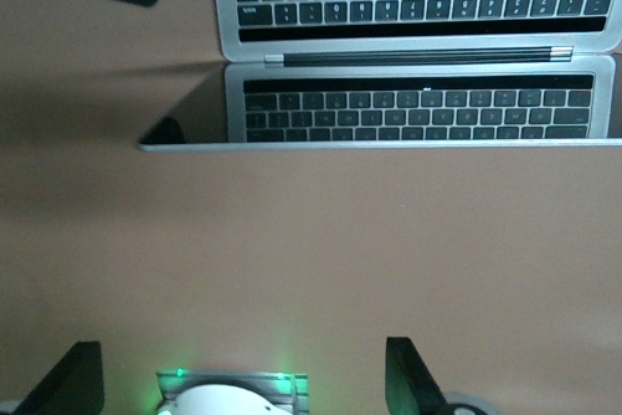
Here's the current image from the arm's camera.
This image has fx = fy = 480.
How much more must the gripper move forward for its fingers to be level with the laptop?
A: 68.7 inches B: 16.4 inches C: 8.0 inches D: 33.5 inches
C
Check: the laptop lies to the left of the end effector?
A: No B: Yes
A
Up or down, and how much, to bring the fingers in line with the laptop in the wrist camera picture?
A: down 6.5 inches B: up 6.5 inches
B
